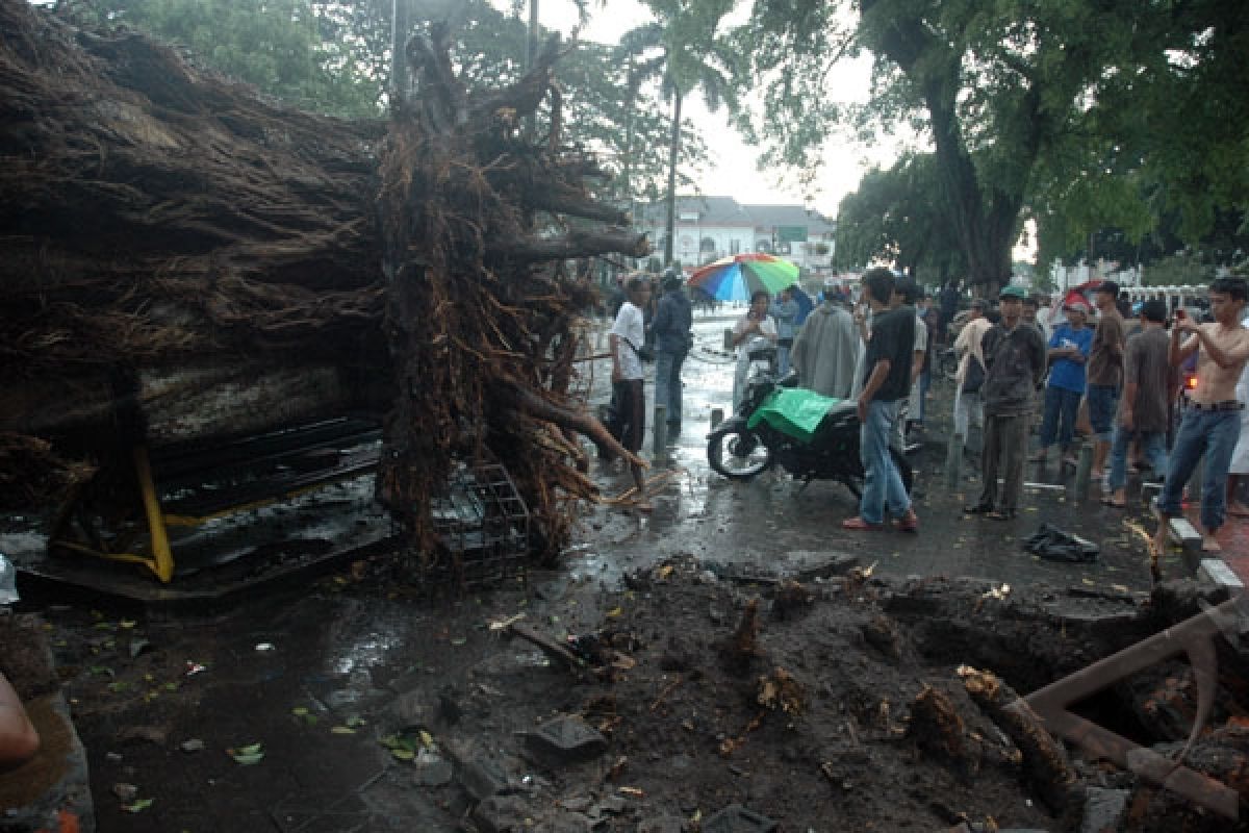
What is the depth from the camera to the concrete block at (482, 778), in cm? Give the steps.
Opposite edges: (458, 760), (498, 795)
True size across the view: about 21.8 cm
Size in pixels = sqrt((498 - 458)^2 + (795 - 760)^2) = 53 px
Focal length: about 870 px
Distance from the camera = focal length * true size / size in pixels = 870 * 21.8 / 53 = 357.8 cm
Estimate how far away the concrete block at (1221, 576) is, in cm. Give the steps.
Opposite edges: (1199, 563), (1244, 585)
True size across the view: about 36.8 cm
Size in pixels = sqrt((1244 - 1199)^2 + (585 - 563)^2) = 50 px
Distance from the camera = focal length * true size / size in pixels = 870 * 36.8 / 50 = 640.3 cm
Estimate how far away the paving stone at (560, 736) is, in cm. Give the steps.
Opposite edges: (527, 747), (599, 731)
True size across the view: about 31.3 cm
Size in pixels = sqrt((599 - 527)^2 + (747 - 731)^2) = 74 px
Distance from the camera = focal length * true size / size in pixels = 870 * 31.3 / 74 = 368.0 cm
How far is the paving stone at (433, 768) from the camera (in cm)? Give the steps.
Opposite edges: (414, 770), (452, 770)
True size across the view: about 16.5 cm
Size in pixels = 452 - 414 = 38 px
Distance from the camera = focal length * true size / size in pixels = 870 * 16.5 / 38 = 377.8 cm
